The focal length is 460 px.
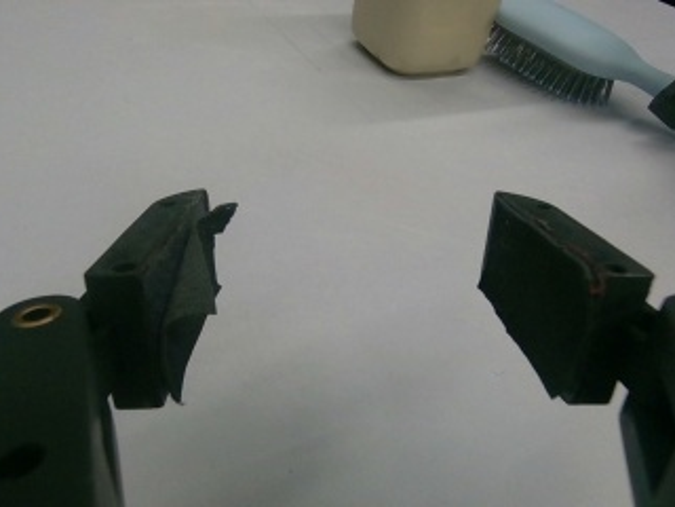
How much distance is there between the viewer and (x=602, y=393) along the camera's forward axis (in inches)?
3.24

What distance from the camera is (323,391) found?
144 millimetres

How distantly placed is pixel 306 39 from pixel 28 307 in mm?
329

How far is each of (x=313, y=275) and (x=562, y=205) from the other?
141 millimetres

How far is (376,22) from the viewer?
310 millimetres

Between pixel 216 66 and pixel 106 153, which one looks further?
pixel 216 66

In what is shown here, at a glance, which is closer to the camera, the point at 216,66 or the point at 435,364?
the point at 435,364

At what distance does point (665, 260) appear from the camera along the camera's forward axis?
21.6 centimetres

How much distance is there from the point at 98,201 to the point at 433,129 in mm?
187

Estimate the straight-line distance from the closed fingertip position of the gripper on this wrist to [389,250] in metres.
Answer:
0.089

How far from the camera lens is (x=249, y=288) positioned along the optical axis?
16.9 cm

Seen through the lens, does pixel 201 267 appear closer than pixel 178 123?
Yes

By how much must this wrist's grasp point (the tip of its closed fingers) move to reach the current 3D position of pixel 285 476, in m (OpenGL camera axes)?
(-0.016, -0.065, -0.017)

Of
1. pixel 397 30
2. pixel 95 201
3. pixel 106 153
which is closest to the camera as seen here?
pixel 95 201

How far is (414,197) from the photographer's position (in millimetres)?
224

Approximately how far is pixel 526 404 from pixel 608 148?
20.8 centimetres

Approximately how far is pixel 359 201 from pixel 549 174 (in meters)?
0.117

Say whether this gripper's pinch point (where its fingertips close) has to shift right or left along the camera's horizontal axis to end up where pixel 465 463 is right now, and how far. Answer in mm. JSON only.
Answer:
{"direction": "right", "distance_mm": 35}

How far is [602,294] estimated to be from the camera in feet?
0.246

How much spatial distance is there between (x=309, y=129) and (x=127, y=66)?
126 millimetres

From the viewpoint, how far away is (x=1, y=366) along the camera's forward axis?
0.061m

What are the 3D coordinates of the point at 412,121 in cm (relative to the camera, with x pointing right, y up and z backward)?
(4.5, 8.0, -27.8)

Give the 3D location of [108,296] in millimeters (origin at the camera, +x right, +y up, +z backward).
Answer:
(-38, -7, -74)

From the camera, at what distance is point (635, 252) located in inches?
8.59

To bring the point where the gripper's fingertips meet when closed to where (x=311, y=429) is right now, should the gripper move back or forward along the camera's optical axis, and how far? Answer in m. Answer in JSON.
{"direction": "forward", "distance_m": 0.027}

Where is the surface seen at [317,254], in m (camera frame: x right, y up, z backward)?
(-0.008, 0.000, -0.186)

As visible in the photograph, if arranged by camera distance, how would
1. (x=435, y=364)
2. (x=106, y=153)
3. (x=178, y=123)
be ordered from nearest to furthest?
(x=435, y=364), (x=106, y=153), (x=178, y=123)
